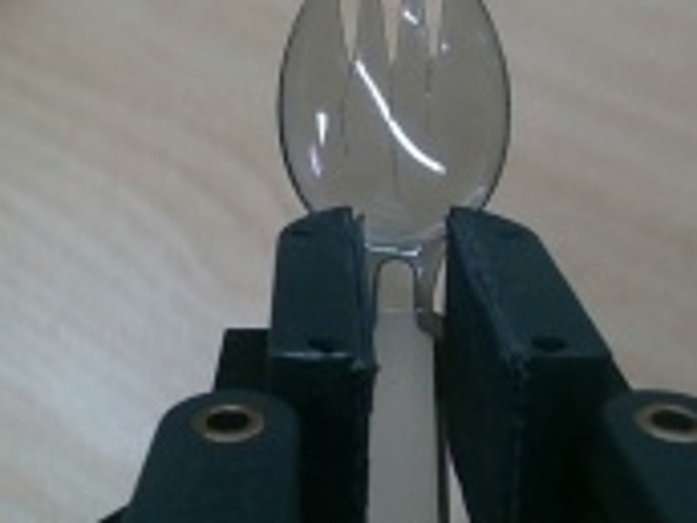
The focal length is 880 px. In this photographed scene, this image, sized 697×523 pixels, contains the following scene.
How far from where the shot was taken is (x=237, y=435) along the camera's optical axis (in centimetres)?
7.0

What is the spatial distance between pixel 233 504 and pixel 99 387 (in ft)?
0.490

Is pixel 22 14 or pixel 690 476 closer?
pixel 690 476

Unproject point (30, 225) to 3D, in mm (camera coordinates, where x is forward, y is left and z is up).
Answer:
(232, 85, 10)

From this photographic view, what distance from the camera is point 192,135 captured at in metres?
0.248

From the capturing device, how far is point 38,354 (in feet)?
0.685

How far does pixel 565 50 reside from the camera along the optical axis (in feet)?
0.849

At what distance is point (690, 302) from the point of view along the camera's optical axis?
206 millimetres

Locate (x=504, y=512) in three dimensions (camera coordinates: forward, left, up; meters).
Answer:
(0.080, -0.014, -0.022)

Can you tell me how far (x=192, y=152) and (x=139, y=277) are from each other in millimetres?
43

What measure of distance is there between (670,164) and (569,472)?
172mm

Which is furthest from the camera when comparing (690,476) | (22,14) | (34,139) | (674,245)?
(22,14)

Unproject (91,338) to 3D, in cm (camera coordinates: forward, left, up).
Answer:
(21.0, 6.2, -1.8)

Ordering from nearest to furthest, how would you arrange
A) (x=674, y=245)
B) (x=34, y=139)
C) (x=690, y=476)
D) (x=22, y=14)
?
(x=690, y=476) → (x=674, y=245) → (x=34, y=139) → (x=22, y=14)

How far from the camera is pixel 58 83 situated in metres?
0.265

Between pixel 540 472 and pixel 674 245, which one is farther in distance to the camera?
pixel 674 245

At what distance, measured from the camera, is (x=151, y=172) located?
0.789ft

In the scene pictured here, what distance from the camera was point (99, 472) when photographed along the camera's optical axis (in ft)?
0.625

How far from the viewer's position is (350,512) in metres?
0.079

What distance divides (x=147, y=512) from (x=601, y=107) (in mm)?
211

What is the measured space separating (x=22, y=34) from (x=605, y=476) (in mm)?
260

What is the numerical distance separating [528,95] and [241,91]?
8.3cm
